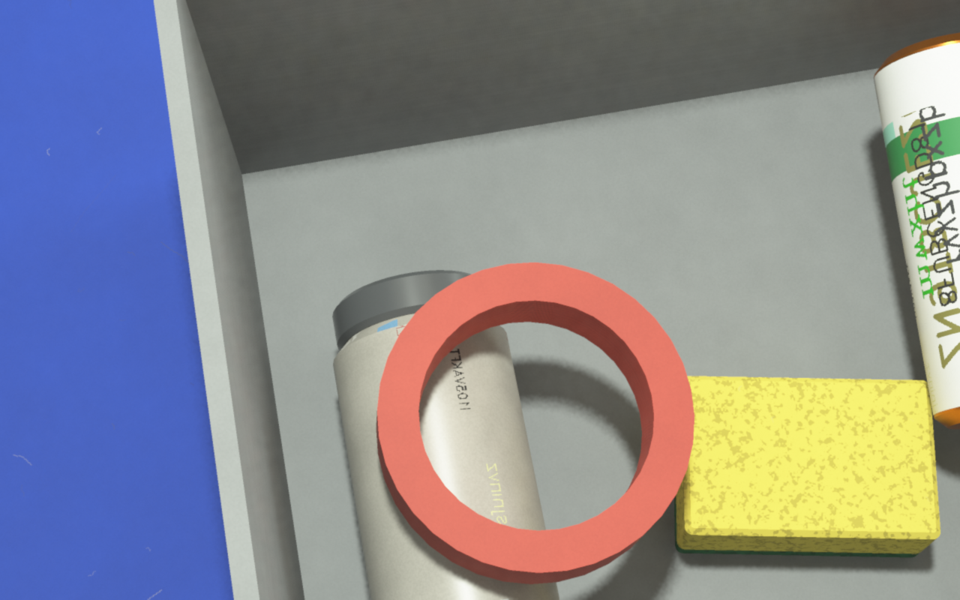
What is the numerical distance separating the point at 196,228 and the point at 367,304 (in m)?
0.119

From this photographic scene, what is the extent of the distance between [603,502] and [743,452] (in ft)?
0.194

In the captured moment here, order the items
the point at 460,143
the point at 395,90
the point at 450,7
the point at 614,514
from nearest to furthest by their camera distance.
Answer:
the point at 614,514 < the point at 450,7 < the point at 395,90 < the point at 460,143

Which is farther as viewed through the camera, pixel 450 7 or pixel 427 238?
pixel 427 238

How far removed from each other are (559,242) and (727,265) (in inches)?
2.57

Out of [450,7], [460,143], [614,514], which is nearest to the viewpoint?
[614,514]

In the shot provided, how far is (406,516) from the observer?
555 mm

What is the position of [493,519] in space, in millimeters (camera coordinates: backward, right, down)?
(-564, 4, 72)

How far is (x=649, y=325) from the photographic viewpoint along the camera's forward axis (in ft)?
1.840

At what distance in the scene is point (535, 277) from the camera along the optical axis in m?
0.563

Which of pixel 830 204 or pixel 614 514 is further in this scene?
pixel 830 204

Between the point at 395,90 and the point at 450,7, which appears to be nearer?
the point at 450,7

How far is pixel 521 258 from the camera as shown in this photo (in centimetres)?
66.1

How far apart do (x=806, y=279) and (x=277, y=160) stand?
210 millimetres

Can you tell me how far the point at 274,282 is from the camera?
2.157 ft

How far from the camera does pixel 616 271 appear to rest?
0.659 metres

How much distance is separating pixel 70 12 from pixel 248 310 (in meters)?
0.190

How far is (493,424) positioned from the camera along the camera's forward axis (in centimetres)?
57.9

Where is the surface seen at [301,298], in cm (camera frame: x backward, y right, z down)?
(-65.5, -6.8, 0.0)

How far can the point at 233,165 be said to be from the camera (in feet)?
2.083

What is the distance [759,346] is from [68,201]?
0.275m

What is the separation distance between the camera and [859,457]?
598mm

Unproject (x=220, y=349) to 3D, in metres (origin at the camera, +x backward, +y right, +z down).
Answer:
(-0.472, -0.072, 0.014)
